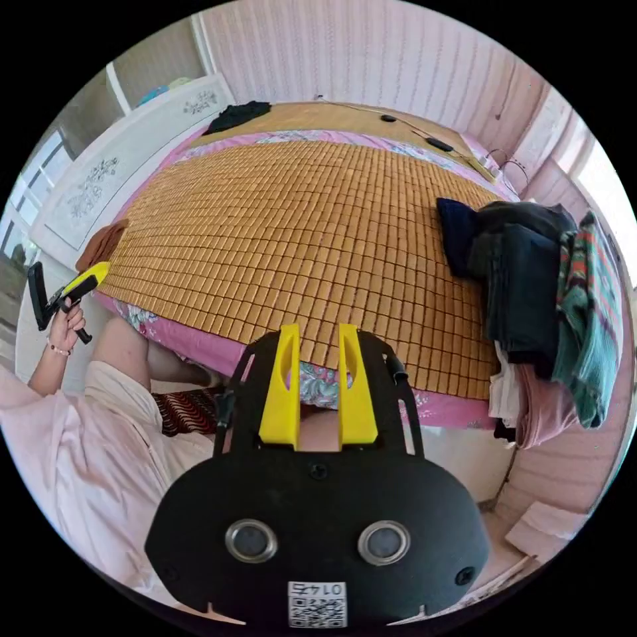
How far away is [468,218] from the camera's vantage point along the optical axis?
341 millimetres

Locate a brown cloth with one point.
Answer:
[101, 244]

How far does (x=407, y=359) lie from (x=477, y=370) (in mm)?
171

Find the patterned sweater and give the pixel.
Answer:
(585, 312)

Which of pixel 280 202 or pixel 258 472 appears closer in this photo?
pixel 258 472

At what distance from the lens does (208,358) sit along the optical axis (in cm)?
36.0

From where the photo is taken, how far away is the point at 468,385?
0.966 ft

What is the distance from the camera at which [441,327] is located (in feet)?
1.078

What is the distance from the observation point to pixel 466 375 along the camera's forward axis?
0.986 feet

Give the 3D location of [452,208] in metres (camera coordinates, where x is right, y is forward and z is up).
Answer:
(0.343, 0.357, 0.301)

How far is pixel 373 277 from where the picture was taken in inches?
14.17

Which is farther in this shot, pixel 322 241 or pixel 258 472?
pixel 322 241

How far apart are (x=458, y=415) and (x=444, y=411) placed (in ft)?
0.132

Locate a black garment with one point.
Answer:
[235,116]

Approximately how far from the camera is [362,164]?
0.481 m

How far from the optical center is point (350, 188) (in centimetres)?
44.1

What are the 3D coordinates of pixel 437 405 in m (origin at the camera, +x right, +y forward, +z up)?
(0.223, 0.297, -0.154)

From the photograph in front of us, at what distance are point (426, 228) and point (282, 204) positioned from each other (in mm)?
386

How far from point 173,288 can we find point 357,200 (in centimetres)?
52.9
